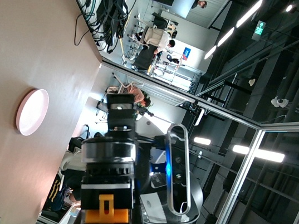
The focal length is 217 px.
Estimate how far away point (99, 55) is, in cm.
131.0
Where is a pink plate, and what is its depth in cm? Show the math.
Pixel: (31, 112)
Edge pixels: (21, 133), (43, 89)
Size in the image = sqrt((43 - 21)**2 + (133 - 89)**2) = 49 px
Actual size ~ 17.6 cm
Distance = focal length * actual size / size in the image = 217 * 17.6 / 49 = 77.9 cm
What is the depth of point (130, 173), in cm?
15.6
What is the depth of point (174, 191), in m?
0.319
